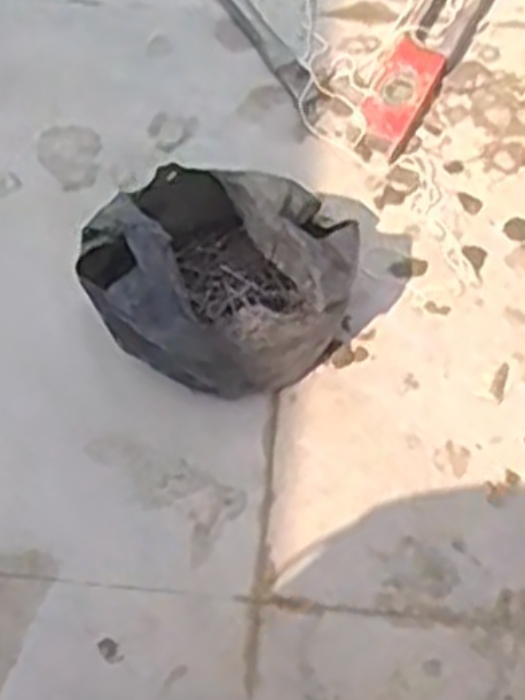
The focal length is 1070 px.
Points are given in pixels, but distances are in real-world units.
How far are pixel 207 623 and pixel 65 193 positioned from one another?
1.382 feet

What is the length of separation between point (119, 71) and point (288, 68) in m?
0.17

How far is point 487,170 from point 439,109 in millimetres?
80

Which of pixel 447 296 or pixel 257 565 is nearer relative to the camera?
pixel 257 565

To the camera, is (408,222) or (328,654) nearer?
(328,654)

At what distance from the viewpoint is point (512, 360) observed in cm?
92.6

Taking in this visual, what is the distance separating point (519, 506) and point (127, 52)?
0.57 meters

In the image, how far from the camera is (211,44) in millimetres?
1056

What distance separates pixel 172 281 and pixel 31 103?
0.36 metres

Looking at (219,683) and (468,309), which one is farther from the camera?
(468,309)

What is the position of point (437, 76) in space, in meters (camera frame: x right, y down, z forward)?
(0.166, -0.260, 1.021)

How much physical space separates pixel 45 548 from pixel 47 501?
0.122 feet

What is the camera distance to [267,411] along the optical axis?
2.961 ft

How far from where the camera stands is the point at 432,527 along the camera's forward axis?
33.99 inches

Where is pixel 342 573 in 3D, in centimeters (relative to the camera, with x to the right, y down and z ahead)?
(6.3, 17.7, 84.6)

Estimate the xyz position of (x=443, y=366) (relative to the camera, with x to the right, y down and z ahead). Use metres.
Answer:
(0.156, 0.015, 0.926)

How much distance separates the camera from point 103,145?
1005 mm

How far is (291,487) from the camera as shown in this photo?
88.0 cm

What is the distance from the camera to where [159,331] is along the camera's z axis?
81.3 centimetres

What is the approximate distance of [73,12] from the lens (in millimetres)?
1056

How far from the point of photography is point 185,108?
1037 millimetres
